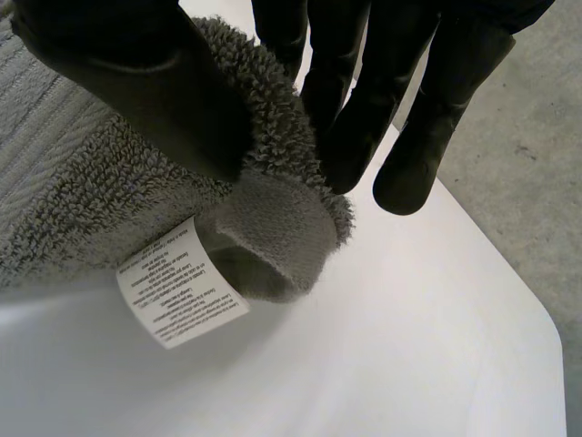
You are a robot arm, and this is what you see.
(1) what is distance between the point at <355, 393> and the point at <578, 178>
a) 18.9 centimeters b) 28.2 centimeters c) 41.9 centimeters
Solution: c
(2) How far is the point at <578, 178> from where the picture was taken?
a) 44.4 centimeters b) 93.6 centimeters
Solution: a
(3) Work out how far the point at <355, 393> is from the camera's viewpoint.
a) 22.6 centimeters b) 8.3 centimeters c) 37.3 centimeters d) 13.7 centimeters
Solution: a
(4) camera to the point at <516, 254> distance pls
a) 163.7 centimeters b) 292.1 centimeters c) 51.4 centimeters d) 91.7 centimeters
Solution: c
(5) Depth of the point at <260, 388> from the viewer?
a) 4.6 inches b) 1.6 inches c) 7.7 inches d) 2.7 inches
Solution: c
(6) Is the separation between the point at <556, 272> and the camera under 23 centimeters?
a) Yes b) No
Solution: b
